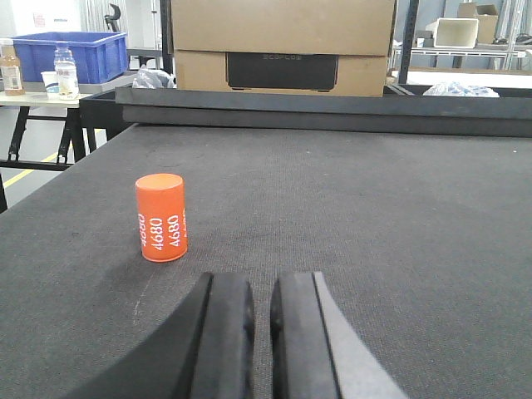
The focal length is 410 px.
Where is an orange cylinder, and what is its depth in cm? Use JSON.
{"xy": [162, 218], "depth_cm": 39.6}
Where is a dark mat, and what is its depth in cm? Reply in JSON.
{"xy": [374, 216], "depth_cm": 52.2}
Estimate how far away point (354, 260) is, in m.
0.427
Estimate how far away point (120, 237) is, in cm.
46.3
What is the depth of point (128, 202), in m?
0.554
